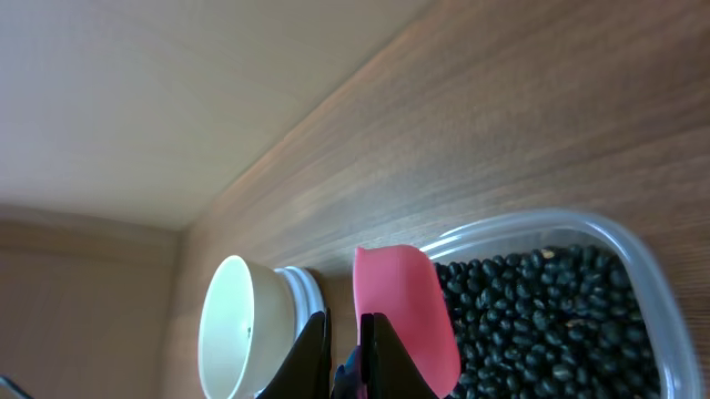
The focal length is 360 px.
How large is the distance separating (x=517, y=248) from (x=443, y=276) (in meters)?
0.051

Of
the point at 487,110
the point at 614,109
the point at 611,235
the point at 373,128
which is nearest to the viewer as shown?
the point at 611,235

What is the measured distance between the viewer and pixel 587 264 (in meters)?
0.200

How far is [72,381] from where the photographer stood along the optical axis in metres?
0.879

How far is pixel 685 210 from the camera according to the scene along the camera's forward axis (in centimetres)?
19.8

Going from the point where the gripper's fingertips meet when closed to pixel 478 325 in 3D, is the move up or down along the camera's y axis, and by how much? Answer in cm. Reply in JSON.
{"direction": "down", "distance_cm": 4.5}

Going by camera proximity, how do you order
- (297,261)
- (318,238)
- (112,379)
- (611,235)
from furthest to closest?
(112,379)
(297,261)
(318,238)
(611,235)

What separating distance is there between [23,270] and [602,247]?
119.4 cm

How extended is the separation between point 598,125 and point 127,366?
115.3cm

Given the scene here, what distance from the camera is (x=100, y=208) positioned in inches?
36.66

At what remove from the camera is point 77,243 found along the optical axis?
0.969m

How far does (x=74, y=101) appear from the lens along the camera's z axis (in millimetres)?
542

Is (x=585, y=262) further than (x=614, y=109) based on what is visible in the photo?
No

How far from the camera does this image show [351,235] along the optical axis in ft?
1.422

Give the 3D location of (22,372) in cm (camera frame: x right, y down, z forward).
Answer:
(-76.9, 40.8, 83.6)

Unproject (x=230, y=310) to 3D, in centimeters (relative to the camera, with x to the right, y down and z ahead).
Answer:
(-16.7, 15.5, 49.6)

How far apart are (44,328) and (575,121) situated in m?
1.174

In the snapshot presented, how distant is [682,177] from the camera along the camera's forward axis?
20.1 cm

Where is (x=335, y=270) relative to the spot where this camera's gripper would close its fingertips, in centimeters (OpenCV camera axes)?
(-1.9, 5.4, 34.8)

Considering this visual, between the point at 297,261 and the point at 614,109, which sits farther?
the point at 297,261

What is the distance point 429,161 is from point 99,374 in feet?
3.390

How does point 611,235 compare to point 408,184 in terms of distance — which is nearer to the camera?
point 611,235

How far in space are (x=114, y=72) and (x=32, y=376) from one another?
812 mm

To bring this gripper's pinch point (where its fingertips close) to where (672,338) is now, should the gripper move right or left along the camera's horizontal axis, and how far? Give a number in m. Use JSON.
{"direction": "right", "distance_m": 0.128}

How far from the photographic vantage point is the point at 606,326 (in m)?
0.188

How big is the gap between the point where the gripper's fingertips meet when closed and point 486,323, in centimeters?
16.0

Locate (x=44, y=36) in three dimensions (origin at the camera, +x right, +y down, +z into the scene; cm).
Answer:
(-37.2, -19.8, 43.3)
